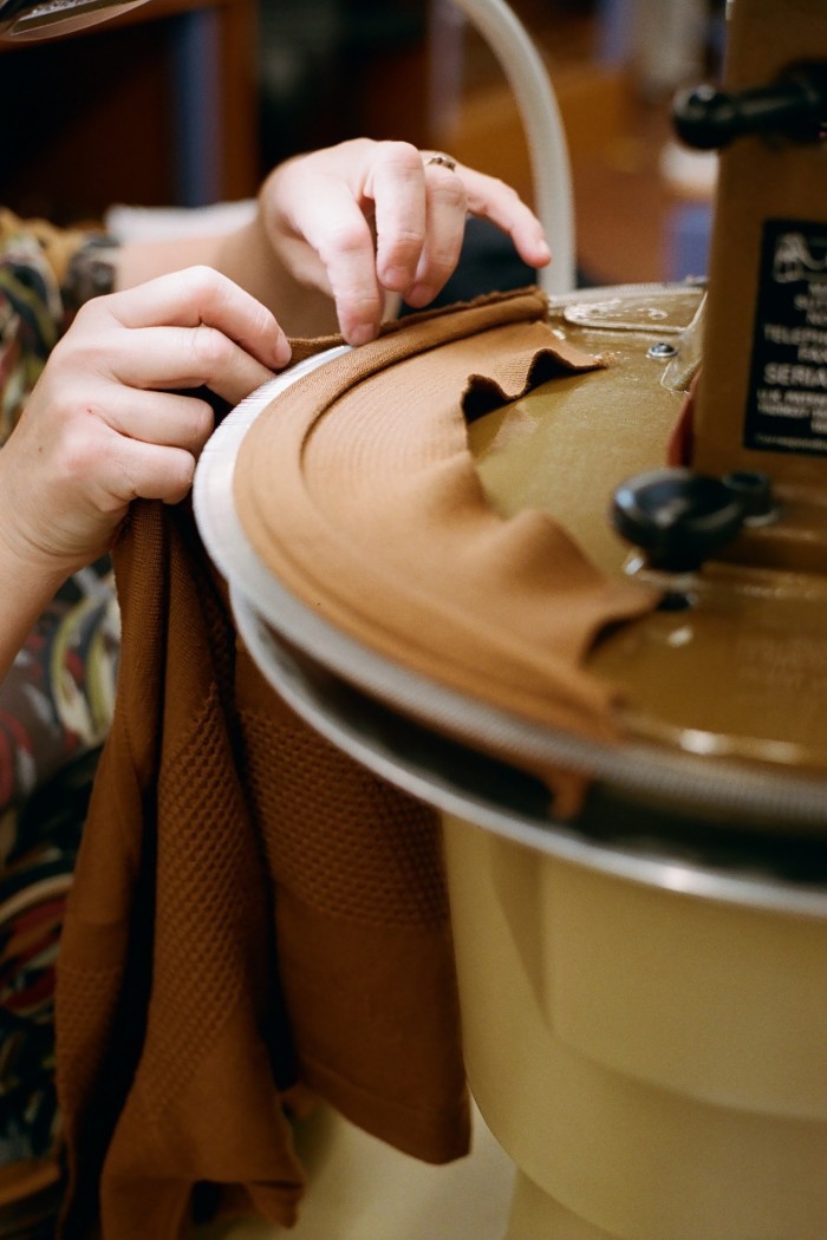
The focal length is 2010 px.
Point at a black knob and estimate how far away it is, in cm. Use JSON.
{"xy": [676, 517], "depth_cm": 81.2}
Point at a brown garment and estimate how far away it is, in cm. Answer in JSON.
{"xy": [258, 895], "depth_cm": 110.0}
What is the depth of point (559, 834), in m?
0.766
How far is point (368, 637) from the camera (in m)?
0.788
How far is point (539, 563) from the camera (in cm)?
82.5
